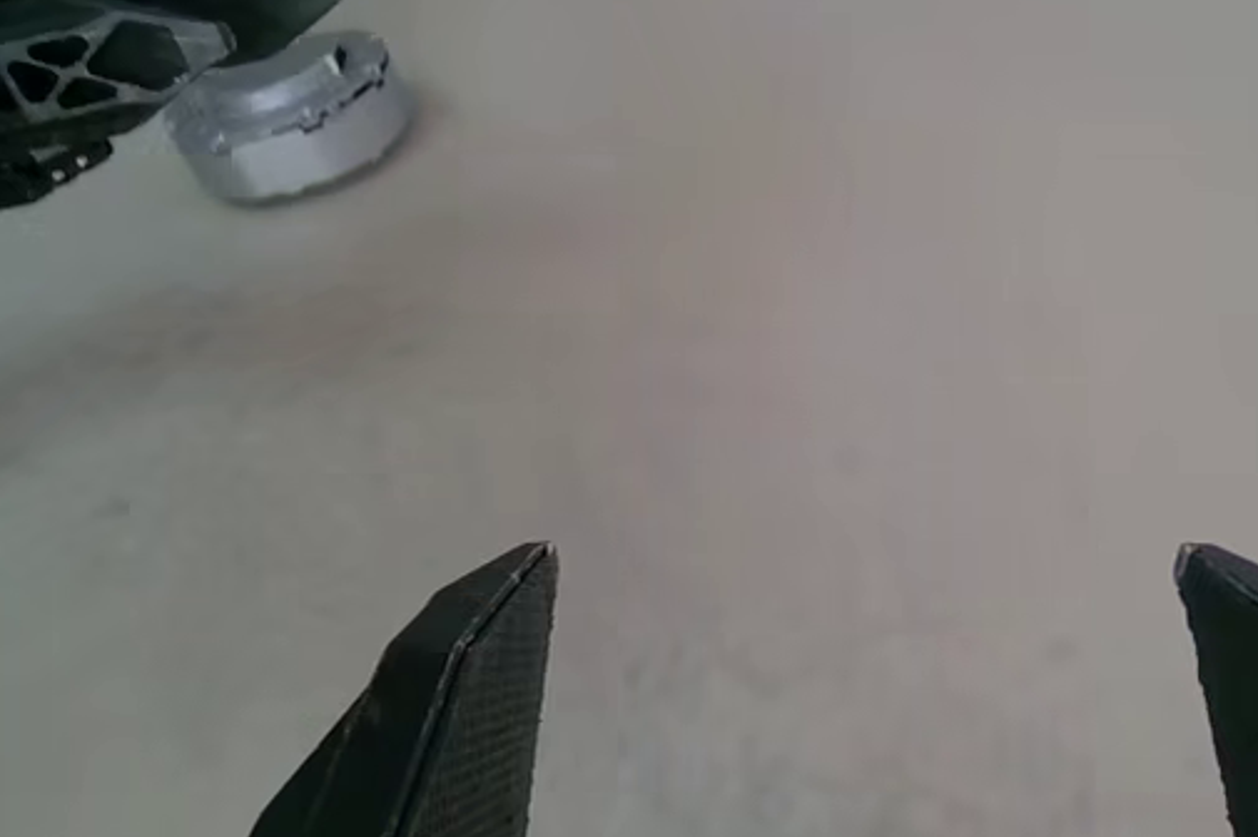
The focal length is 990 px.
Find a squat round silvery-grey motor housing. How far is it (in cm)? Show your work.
Position in the image: (290, 110)
Opposite edges: (185, 157), (399, 83)
Size in pixels = sqrt((399 - 185)^2 + (157 - 83)^2) = 226 px
True size: about 8.7 cm
Depth = focal length * true size / size in pixels = 990 * 8.7 / 226 = 38.1 cm
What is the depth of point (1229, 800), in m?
0.09
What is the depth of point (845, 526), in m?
0.22
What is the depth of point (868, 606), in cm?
20.5
